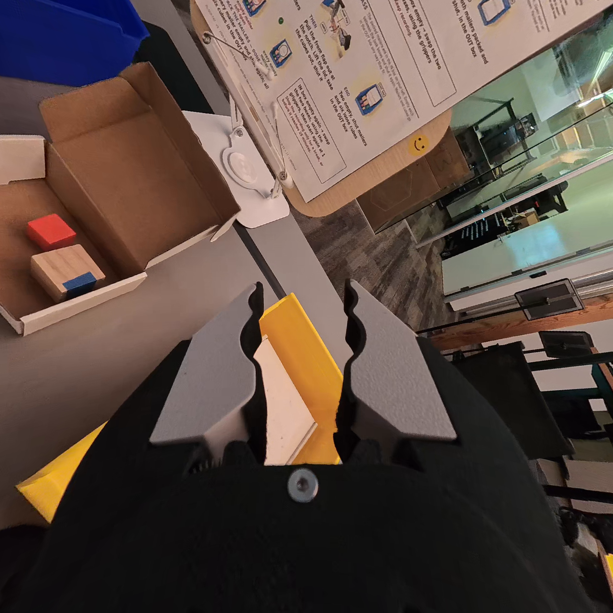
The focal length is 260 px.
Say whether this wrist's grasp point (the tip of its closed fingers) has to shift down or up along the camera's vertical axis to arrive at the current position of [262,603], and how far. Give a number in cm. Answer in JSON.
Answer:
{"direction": "down", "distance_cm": 5.6}

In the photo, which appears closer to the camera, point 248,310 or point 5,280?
point 248,310

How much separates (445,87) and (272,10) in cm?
23.4

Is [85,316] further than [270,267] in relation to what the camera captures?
No

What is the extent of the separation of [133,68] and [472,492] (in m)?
0.364

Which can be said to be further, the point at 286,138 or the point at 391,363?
the point at 286,138

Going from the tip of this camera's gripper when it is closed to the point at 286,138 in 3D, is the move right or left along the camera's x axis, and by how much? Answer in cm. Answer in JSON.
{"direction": "left", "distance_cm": 2.6}

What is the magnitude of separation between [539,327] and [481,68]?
9.103 ft

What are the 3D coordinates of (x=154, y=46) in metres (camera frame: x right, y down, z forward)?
(-0.264, -0.452, 0.447)

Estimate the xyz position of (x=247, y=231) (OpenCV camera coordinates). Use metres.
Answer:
(-0.109, -0.138, 0.477)

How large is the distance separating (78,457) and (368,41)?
503 mm

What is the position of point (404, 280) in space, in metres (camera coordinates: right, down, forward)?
(1.135, -0.303, 2.993)

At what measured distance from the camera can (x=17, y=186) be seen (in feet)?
0.868

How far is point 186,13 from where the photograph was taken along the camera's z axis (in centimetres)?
166.0

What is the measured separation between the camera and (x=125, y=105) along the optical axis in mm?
255

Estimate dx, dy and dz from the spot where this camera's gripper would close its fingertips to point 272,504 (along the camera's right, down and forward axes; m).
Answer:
(-0.005, 0.050, -0.106)

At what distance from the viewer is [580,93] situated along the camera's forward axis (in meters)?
3.970

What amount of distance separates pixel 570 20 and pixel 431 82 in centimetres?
14.8

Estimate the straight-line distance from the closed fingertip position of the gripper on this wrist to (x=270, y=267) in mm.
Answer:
349

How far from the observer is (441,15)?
0.955 ft

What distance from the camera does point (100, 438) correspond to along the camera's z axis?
6.2cm

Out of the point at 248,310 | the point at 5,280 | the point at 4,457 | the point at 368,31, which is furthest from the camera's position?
the point at 368,31

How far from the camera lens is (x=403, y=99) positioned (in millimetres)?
319

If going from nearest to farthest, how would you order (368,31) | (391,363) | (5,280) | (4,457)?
(391,363) → (4,457) → (5,280) → (368,31)

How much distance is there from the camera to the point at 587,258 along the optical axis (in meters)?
2.895

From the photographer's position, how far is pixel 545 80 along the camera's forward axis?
4107mm

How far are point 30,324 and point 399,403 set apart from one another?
11.55 inches
